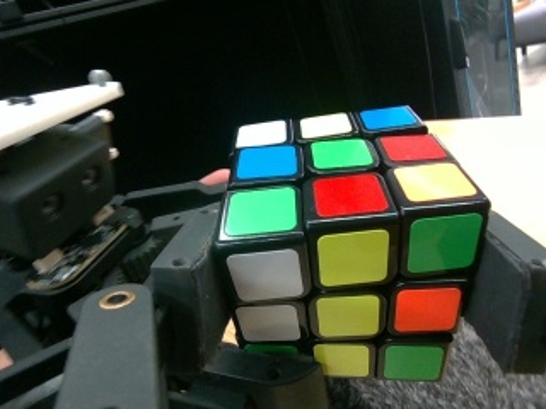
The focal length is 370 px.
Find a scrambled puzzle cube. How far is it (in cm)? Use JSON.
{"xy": [355, 208], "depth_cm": 7.5}
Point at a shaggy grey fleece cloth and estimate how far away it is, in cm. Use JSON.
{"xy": [473, 385], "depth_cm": 18.6}
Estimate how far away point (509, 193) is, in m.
0.347
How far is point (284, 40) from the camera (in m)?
1.370
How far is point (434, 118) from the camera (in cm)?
142.7
